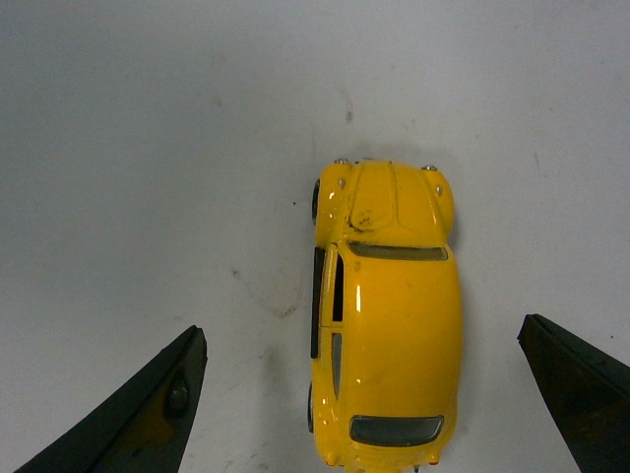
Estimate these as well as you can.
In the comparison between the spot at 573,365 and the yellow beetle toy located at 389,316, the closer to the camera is the spot at 573,365.
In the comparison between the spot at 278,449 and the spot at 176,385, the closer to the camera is the spot at 176,385.
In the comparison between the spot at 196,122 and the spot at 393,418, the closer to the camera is the spot at 393,418.
